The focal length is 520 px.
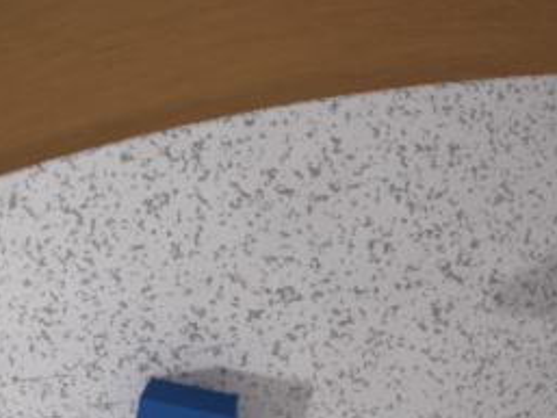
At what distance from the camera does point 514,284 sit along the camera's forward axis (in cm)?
26.3

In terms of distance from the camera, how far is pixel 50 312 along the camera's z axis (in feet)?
0.821

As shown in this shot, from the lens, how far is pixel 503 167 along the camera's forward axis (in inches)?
10.29

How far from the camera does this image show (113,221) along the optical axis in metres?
0.252

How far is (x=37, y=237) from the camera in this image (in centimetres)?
24.9

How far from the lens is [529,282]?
263mm
